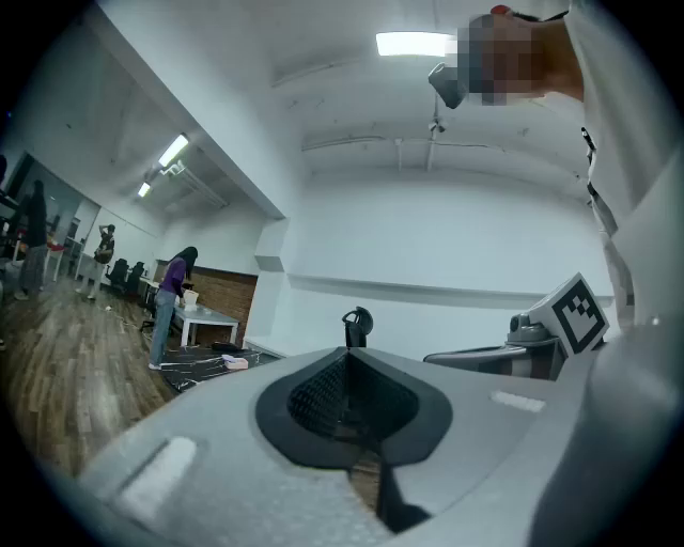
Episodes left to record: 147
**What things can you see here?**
I can see people, a white table, chairs, ceiling lights, a wooden floor, a black-and-white square marker and a pale surface with a dark-rimmed opening.

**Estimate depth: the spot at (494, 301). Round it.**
About 126 cm.

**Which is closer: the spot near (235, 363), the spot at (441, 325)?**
The spot near (235, 363).

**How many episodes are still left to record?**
There are 147 episodes left to record.

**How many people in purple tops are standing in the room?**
There is one person in a purple top.

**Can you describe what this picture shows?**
It is a wide-angle view of a white-walled room with a wooden floor, with people standing on the left, a pale surface with a dark-rimmed opening up close, and an arm reaching in at the upper right.

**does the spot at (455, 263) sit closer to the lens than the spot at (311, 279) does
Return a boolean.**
True

